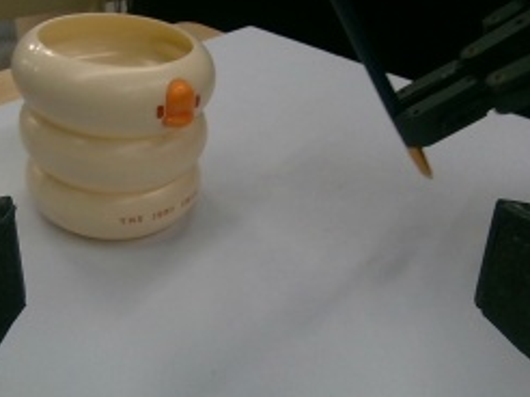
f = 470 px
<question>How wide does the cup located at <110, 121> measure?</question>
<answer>97 millimetres</answer>
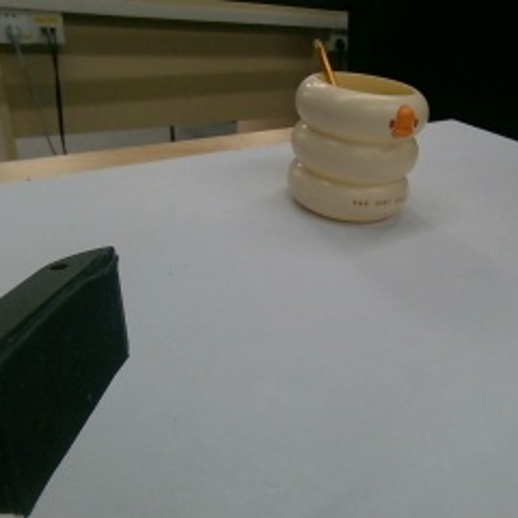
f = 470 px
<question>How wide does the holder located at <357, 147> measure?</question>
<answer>99 millimetres</answer>
